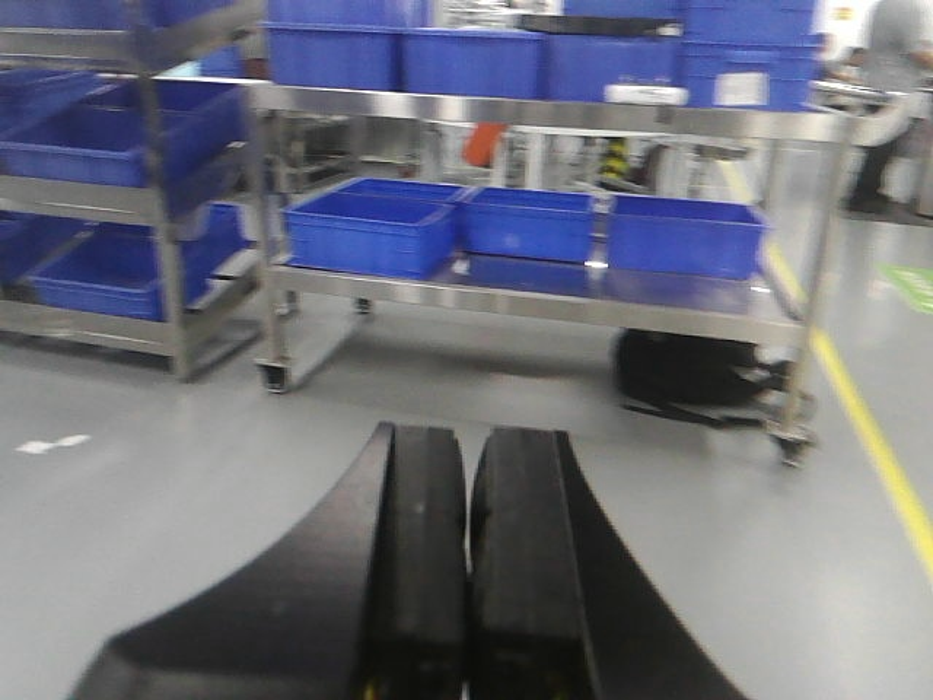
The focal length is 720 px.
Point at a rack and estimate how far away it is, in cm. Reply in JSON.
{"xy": [143, 50], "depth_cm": 180.8}
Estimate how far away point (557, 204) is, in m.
2.38
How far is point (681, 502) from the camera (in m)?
1.68
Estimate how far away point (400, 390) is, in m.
2.15
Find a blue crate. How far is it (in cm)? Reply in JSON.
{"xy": [688, 236], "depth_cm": 208.7}
